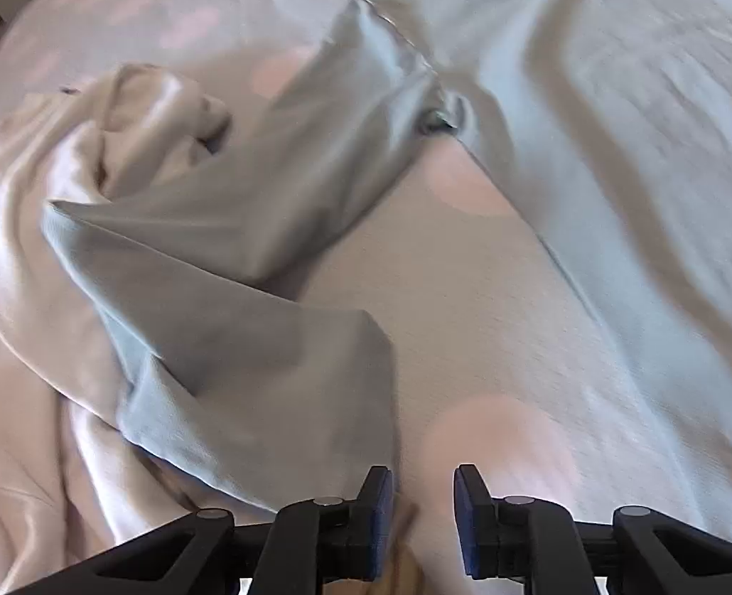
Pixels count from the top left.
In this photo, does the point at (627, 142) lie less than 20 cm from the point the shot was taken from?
No.
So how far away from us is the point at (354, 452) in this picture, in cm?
22.6 cm.
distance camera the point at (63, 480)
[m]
0.220 m.
